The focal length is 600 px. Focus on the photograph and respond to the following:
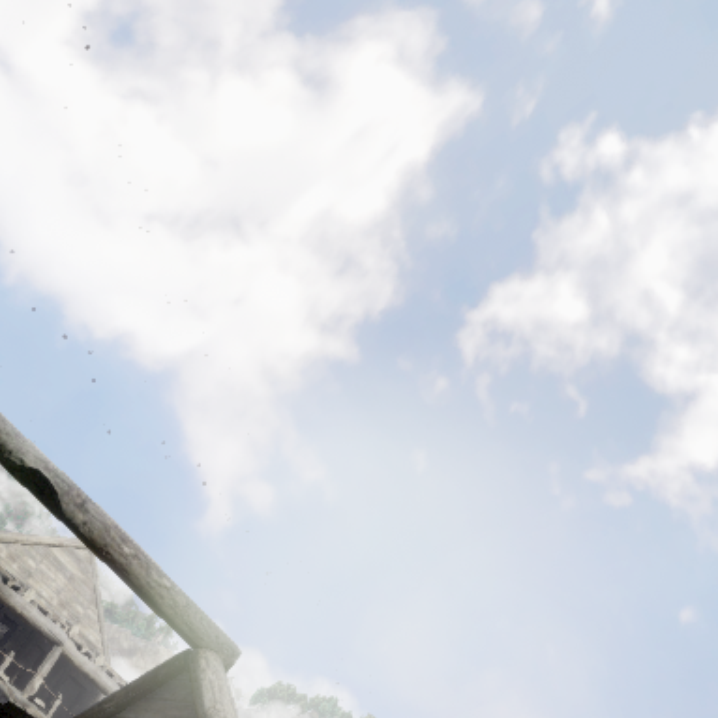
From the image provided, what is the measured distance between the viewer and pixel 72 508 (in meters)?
7.10

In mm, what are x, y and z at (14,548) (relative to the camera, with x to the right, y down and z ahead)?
(-13482, 7496, 21514)

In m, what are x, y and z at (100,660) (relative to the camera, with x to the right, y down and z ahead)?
(-9.98, 11.71, 21.23)

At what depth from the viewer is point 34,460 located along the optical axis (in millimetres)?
7054

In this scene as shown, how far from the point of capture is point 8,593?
18696 mm

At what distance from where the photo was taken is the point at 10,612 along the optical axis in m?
20.5

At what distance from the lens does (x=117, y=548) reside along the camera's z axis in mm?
7248

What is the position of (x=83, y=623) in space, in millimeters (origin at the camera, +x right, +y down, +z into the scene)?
(-11636, 11241, 23278)

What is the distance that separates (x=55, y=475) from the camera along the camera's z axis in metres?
7.14

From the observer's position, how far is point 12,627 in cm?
2078

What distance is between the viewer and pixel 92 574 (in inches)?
946

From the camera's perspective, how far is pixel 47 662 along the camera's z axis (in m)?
19.3
